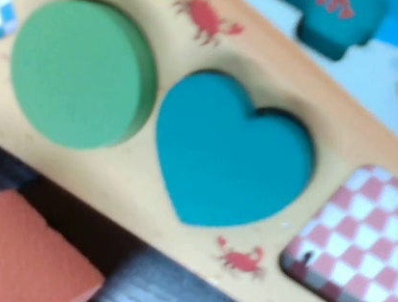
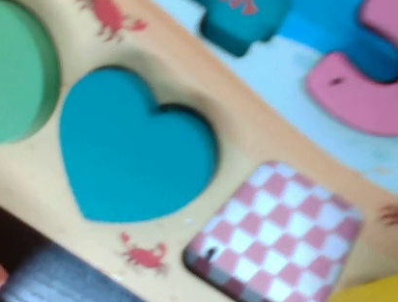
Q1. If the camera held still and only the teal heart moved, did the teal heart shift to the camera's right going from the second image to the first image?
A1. Yes

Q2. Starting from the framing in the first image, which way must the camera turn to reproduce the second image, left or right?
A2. Right

